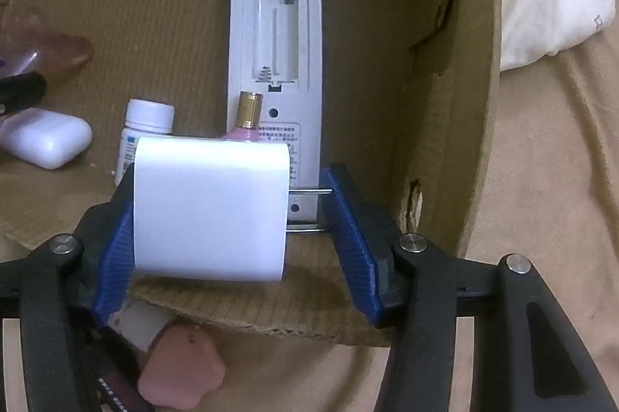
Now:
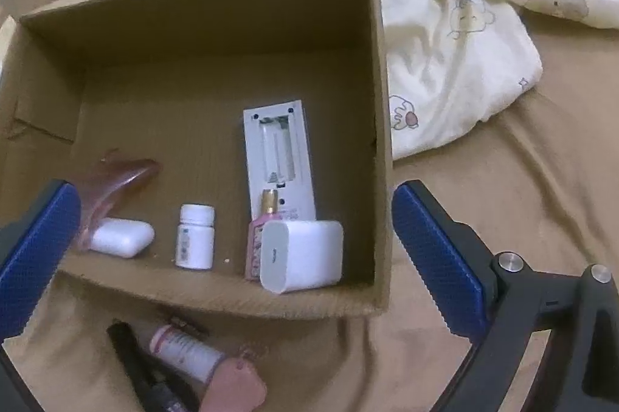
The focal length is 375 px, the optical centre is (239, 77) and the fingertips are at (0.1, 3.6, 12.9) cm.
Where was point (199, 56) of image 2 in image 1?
out of view
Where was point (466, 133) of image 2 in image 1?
[529, 63]
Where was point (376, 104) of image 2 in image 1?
out of view
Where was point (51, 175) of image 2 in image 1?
out of view
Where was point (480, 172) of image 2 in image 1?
[531, 115]
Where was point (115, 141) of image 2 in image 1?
[54, 1]
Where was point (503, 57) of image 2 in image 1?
out of view
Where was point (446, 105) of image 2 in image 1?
[510, 18]
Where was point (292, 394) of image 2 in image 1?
[259, 377]
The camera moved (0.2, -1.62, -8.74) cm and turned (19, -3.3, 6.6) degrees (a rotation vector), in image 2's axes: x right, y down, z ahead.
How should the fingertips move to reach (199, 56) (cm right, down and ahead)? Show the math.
Match in image 1: out of view, so can't triangulate
Depth by eye ≈ 32.6 cm
Right of the camera = (x - centre x) · depth / focal length = (199 - 239) · 32.6 / 375 = -3.5 cm
Down from the camera = (y - centre y) · depth / focal length = (56 - 77) · 32.6 / 375 = -1.8 cm
Offset = (right, down, depth) - fingertips = (-3.5, -1.8, 32.6) - (0.1, 3.6, 12.9) = (-3.6, -5.4, 19.7) cm
If I closed now, would that point be between the fingertips? no
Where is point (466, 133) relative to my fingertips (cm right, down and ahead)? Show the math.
Match in image 1: (529, 63)
Lens distortion: too large to triangulate
Depth by eye ≈ 23.3 cm
Right of the camera ≈ 16.4 cm
Down from the camera ≈ 4.0 cm
Offset = (right, down, depth) - fingertips = (16.4, 4.0, 23.3) - (0.1, 3.6, 12.9) = (16.3, 0.4, 10.4) cm
If I closed now, would that point be between the fingertips? no
